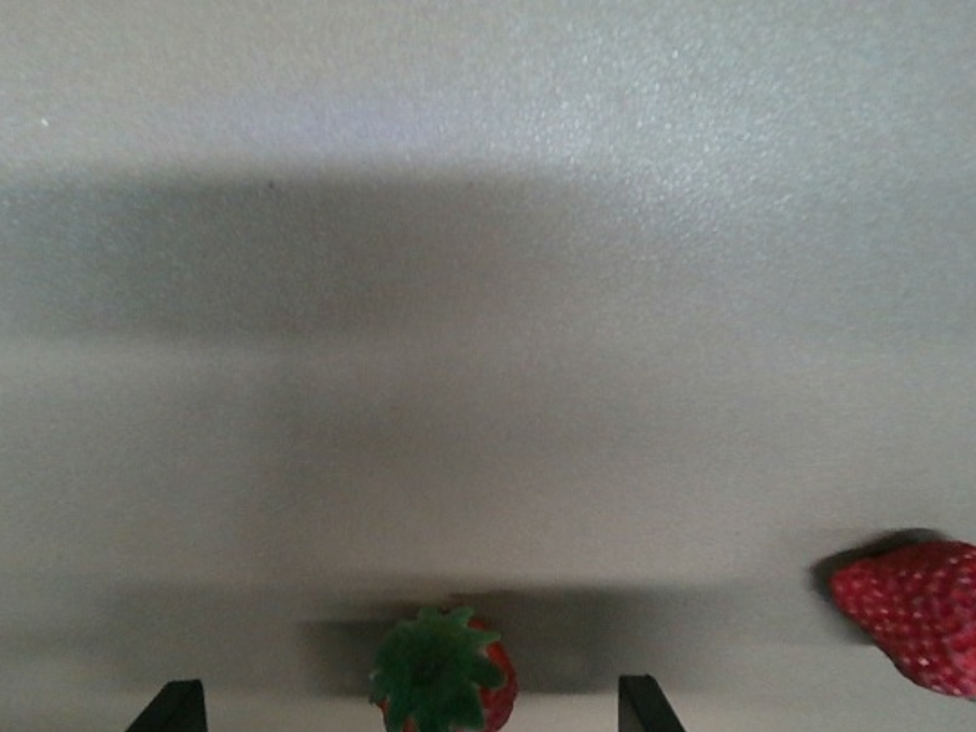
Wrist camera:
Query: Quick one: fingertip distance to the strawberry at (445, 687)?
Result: Roughly 19 millimetres.
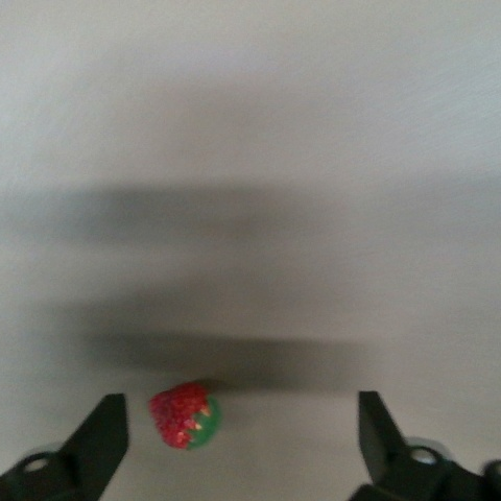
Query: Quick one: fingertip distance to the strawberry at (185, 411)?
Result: Roughly 54 millimetres.
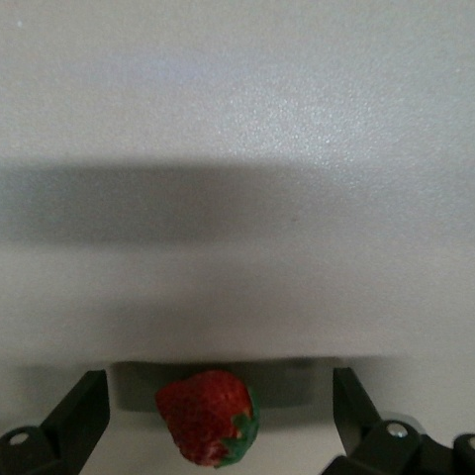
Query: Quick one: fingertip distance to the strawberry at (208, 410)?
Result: Roughly 32 millimetres.
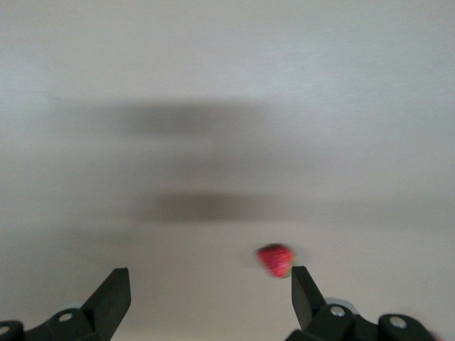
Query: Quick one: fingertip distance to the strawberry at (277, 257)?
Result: Roughly 136 millimetres.
